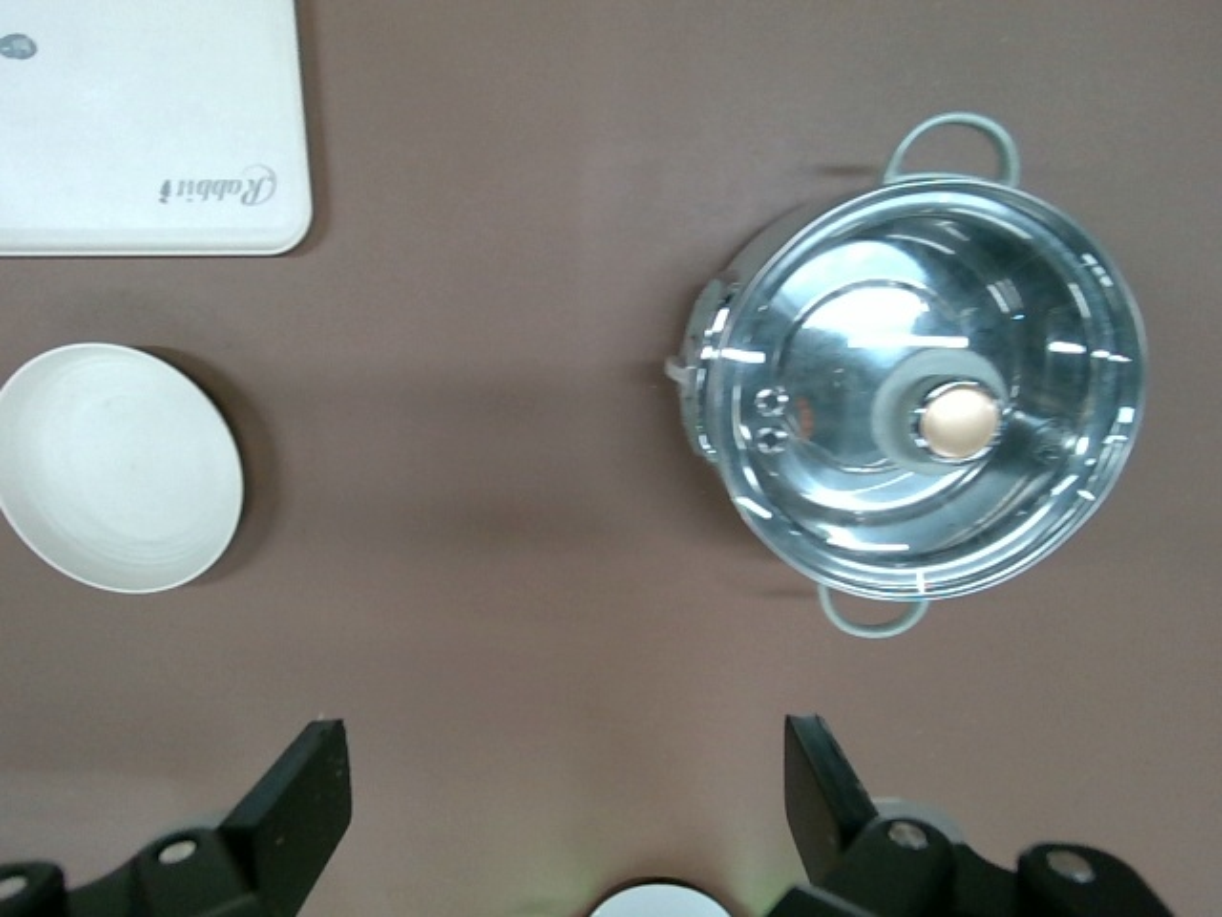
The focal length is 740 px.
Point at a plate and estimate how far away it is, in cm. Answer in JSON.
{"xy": [121, 467], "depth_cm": 58.1}
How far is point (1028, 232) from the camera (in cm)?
40.1
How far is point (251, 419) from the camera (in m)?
0.571
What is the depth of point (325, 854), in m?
0.135
